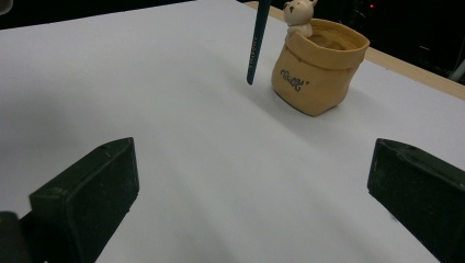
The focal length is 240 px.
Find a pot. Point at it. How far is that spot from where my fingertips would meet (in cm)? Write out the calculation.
Where the fingertips would meet: pixel (251, 145), depth ≈ 11.2 cm
Pot: pixel (318, 71), depth ≈ 22.4 cm
Ahead = object depth − fingertip depth = 22.4 − 11.2 = 11.2 cm
Right of the fingertips ≈ 7.3 cm
Down from the fingertips ≈ -6.2 cm
Total distance = √(ahead² + right² + down²) = √(11.2² + 7.3² + (-6.2)²) = 14.7 cm
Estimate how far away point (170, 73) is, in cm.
30.7
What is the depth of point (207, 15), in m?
0.464
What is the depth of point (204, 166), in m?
0.205
